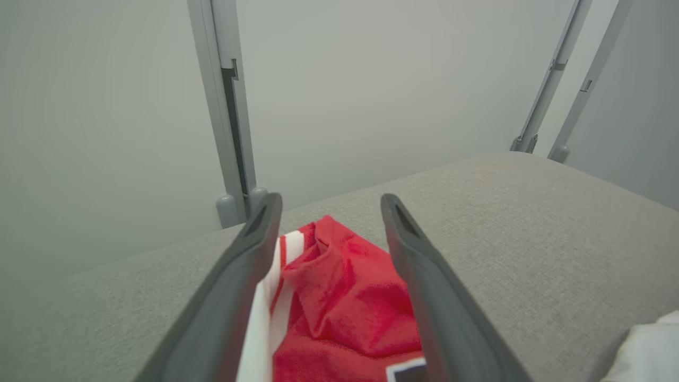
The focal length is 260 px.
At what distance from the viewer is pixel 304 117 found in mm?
531

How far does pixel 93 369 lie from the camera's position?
0.15 metres

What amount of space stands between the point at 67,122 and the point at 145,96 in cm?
11.3

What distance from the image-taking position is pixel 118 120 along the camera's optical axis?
0.39 m

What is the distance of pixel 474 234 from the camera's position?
10.90 inches

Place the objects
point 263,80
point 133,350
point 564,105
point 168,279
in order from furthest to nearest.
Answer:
point 564,105, point 263,80, point 168,279, point 133,350

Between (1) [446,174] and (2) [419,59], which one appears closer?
(1) [446,174]

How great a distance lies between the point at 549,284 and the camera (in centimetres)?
22.5

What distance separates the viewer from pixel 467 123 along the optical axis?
772 mm

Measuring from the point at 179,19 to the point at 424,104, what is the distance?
543 millimetres

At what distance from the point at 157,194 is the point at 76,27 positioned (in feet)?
0.91

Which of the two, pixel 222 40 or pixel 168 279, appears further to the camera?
pixel 222 40

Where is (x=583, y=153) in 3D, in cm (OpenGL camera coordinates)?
(87.9, 11.0, -88.6)

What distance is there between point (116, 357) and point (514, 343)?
10.85 inches

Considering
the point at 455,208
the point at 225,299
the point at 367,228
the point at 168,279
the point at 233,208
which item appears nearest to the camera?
the point at 225,299

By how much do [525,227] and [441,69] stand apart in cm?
47.1

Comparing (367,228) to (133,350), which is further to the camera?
(367,228)

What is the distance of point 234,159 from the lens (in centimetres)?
51.2

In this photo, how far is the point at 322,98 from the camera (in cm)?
52.8

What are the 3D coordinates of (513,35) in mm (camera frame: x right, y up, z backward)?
(471, 401, -669)

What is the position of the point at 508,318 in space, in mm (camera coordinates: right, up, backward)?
(133, -105, -196)

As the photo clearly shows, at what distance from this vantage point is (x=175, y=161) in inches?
18.05

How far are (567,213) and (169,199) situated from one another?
64.3cm
